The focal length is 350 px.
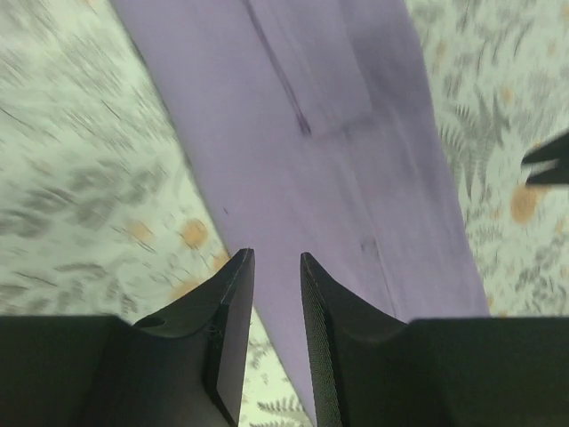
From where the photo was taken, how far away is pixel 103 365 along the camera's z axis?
0.03 meters

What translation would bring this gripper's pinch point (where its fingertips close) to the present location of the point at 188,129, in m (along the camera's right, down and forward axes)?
(-0.060, -0.078, 0.091)

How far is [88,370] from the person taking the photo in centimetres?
3.1

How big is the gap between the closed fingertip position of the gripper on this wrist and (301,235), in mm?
137

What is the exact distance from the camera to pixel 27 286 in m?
0.22

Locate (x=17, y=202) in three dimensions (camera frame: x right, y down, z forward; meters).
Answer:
(-0.159, -0.009, 0.210)

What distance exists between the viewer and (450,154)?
0.33m

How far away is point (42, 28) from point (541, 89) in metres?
0.45

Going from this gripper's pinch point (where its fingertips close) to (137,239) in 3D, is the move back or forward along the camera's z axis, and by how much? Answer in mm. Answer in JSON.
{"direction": "forward", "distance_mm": 90}

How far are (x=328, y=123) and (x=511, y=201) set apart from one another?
0.795 ft

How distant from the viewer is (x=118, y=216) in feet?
0.76

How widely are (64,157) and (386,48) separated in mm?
256

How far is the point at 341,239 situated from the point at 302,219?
4.2cm

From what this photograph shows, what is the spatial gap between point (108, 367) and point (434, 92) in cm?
34.6

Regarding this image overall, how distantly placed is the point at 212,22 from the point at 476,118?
0.26 metres

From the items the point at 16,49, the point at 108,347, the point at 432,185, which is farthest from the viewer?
the point at 432,185

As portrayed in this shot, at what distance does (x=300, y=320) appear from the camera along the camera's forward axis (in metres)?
0.30

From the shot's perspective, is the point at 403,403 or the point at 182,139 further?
the point at 182,139

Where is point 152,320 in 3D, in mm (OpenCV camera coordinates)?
(-27, 22, 75)

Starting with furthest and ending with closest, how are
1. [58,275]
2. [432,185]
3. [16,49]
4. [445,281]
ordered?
[445,281] > [432,185] > [58,275] > [16,49]

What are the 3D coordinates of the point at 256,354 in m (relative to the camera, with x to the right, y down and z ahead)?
(-0.017, 0.114, 0.288)

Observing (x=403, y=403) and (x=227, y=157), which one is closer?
(x=403, y=403)

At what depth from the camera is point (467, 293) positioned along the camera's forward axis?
1.219 ft

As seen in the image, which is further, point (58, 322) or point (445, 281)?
point (445, 281)

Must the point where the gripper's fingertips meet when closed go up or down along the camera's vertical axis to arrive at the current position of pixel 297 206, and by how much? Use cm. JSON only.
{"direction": "up", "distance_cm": 2.6}

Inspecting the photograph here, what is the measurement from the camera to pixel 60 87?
0.21 metres

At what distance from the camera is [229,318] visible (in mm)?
84
